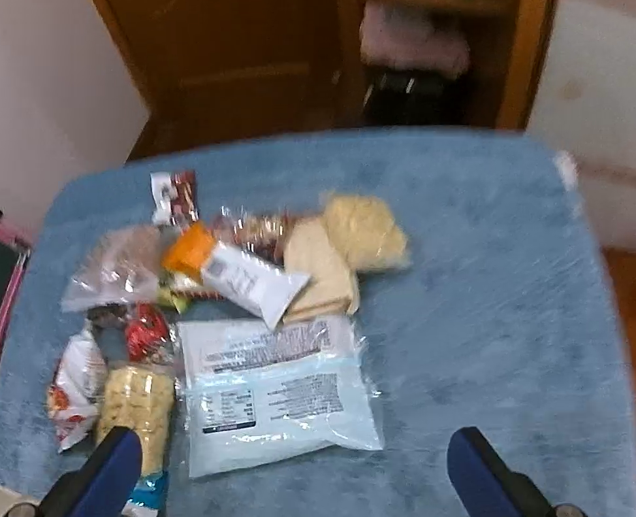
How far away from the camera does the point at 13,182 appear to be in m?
0.877

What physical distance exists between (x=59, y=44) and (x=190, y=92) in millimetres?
620

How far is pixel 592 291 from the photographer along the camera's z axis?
0.321 meters

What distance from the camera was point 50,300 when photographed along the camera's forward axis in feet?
1.276

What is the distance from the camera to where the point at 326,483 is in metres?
0.265

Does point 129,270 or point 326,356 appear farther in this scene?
point 129,270

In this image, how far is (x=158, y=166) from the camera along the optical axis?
47.9cm

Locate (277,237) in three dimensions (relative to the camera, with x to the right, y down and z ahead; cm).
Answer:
(-3.6, -1.9, 35.7)

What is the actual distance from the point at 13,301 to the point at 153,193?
428 mm

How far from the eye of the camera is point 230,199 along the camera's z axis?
1.405 ft

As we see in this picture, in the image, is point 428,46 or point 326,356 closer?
point 326,356

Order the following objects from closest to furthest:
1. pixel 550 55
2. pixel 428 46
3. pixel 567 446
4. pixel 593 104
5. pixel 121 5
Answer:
pixel 567 446, pixel 550 55, pixel 593 104, pixel 428 46, pixel 121 5

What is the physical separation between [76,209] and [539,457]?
0.586 meters

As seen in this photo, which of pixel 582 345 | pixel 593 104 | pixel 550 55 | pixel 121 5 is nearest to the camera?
pixel 582 345

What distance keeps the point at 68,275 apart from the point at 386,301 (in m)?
0.357

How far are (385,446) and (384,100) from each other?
38.57 inches

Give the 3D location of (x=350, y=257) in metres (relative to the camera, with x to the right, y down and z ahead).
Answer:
(0.027, -0.001, 0.337)

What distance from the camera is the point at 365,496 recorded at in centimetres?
25.6

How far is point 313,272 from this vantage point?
33.8cm

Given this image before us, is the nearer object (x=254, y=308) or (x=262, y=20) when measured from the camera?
(x=254, y=308)

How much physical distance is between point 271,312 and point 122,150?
1.412 m

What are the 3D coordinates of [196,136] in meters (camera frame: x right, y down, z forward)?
(-0.493, -0.516, 1.557)

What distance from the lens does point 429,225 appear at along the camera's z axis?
37.9 cm
